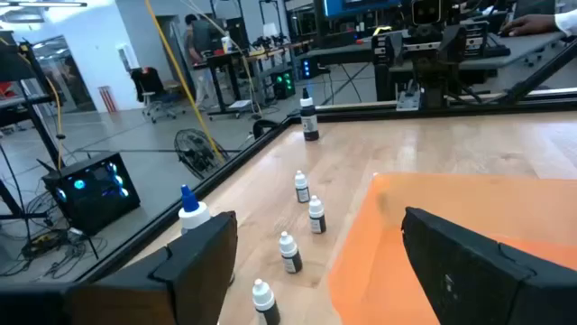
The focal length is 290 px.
Query: What's the offset between my fingertips and the small bottle at (289, 248), per axis of my own frame?
Result: left 12 millimetres, down 127 millimetres, forward 156 millimetres
